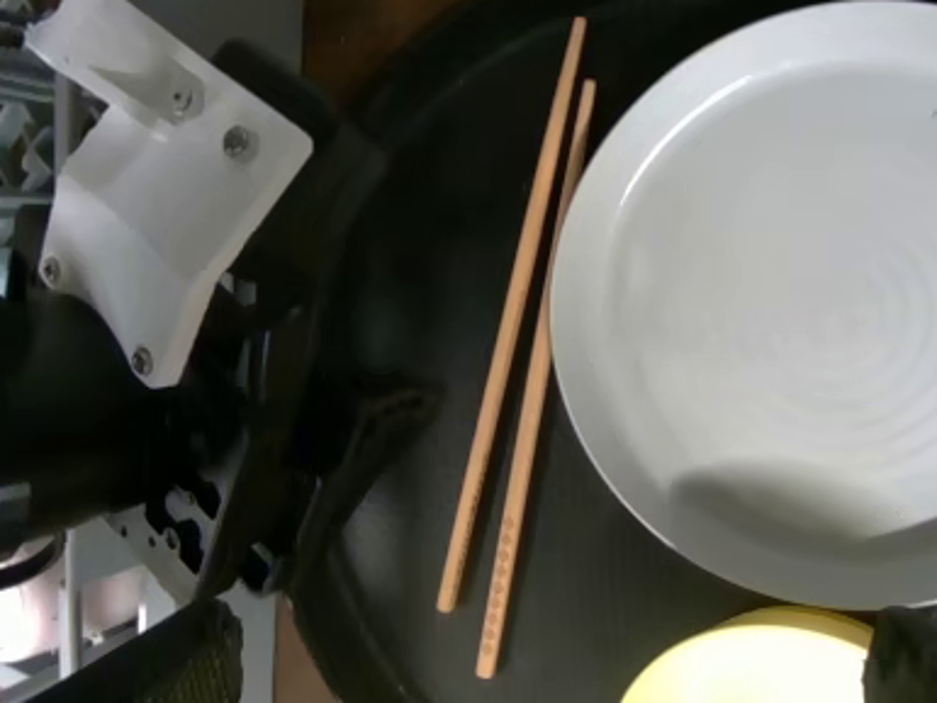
the plate near column 870, row 285 lateral offset from jaws (cm; positive means right): 10.3
fingertips to the plate near column 870, row 285 along approach axis (cm): 16.9
